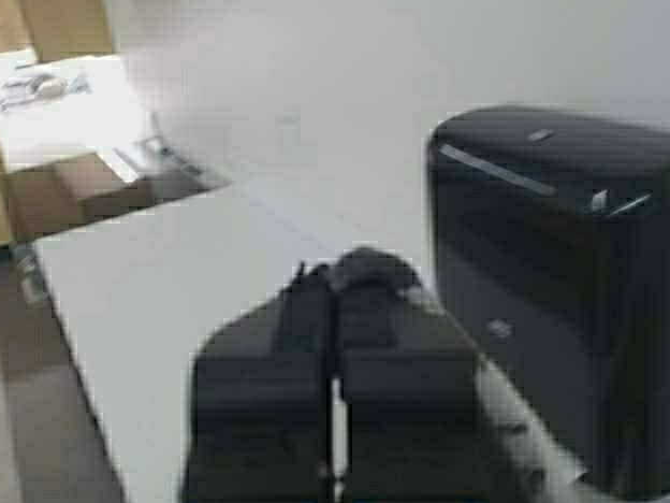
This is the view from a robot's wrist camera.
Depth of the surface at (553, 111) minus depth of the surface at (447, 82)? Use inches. -6.5 in, approximately.
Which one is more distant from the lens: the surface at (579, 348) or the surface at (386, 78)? Farther: the surface at (386, 78)
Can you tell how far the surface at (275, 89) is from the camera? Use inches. Looks like 52.5 in.
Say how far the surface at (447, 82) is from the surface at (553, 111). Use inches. ~7.7 in
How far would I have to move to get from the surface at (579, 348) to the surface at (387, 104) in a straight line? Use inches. Just about 21.6 in.
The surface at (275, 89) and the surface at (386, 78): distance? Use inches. Approximately 16.3 in.
